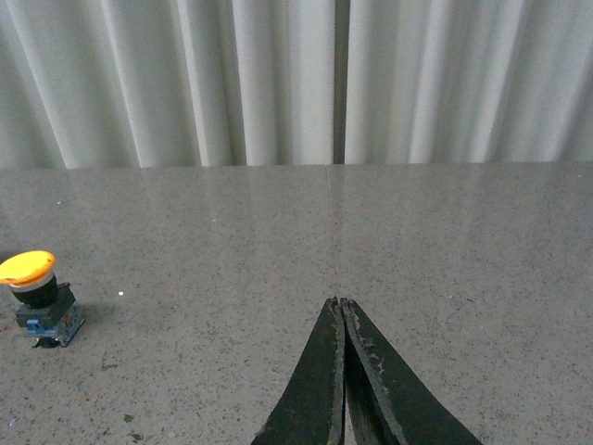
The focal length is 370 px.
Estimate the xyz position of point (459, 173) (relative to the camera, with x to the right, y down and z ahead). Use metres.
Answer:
(0.272, -0.089, 0.616)

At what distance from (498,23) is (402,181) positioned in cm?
29.0

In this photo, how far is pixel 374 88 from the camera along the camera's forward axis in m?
0.629

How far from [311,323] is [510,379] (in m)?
0.163

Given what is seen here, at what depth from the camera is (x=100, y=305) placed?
14.09 inches

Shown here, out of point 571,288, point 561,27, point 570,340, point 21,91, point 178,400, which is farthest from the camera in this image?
point 21,91

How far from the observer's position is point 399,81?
2.077 feet

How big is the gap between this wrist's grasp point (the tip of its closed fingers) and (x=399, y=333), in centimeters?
24.7

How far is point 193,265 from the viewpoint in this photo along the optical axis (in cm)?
41.1

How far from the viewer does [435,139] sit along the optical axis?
0.673 m

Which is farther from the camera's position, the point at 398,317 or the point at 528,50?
the point at 528,50

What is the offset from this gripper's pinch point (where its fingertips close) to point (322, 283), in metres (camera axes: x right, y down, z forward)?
(0.019, 0.036, 0.282)

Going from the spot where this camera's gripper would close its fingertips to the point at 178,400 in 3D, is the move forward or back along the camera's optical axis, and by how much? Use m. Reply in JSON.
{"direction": "forward", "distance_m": 0.169}

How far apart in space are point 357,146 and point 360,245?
11.39 inches

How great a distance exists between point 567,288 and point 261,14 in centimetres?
55.2

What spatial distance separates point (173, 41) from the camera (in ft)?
2.024

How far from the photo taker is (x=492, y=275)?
388mm

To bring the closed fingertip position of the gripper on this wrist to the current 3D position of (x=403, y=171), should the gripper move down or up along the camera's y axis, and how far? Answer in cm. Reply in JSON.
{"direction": "up", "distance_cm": 11.8}

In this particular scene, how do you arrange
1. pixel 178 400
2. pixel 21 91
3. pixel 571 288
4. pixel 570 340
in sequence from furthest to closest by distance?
pixel 21 91 → pixel 571 288 → pixel 570 340 → pixel 178 400

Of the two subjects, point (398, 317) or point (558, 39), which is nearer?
point (398, 317)

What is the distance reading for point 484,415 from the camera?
0.256 meters

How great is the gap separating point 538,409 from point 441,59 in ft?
1.721

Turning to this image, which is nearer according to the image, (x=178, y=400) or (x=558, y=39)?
(x=178, y=400)

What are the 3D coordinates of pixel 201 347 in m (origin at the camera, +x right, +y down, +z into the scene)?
(-0.081, 0.102, 0.312)

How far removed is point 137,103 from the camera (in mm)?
633

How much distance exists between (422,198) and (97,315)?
17.31 inches

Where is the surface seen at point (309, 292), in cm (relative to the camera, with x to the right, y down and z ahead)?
(1.2, 6.6, 37.0)
